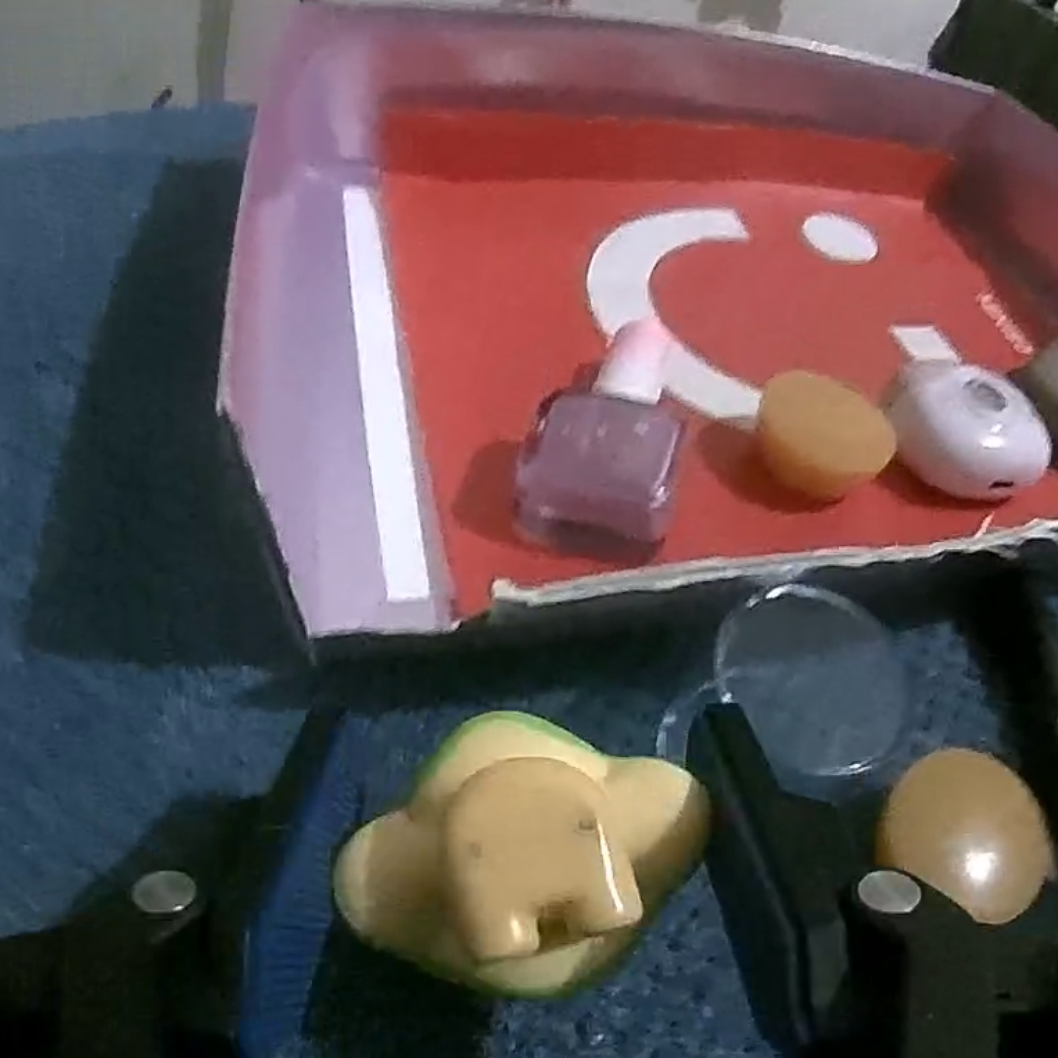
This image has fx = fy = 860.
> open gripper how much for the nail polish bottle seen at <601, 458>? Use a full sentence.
Measured across, the nail polish bottle seen at <601, 458> comes to 3.3 cm.
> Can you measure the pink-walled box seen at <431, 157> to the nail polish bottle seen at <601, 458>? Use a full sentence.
From the pink-walled box seen at <431, 157> to the nail polish bottle seen at <601, 458> it is 17.2 cm.
